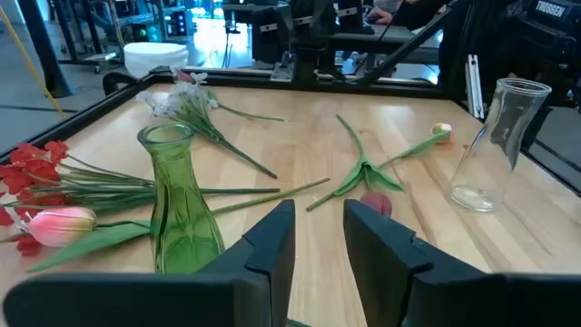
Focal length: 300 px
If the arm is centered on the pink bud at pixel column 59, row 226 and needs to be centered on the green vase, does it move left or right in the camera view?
right

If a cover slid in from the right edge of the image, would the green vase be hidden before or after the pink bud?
before

